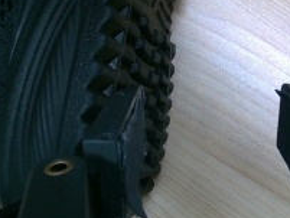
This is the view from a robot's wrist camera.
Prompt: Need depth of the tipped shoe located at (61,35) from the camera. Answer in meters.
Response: Somewhere near 0.103 metres.

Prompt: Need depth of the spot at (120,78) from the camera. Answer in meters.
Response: Somewhere near 0.103 metres.

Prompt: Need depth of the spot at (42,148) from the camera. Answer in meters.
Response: Somewhere near 0.102 metres.

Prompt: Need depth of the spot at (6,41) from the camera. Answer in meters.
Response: Somewhere near 0.114 metres.

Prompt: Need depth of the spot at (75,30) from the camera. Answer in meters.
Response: Somewhere near 0.101 metres.

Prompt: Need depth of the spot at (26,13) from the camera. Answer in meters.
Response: Somewhere near 0.110 metres.

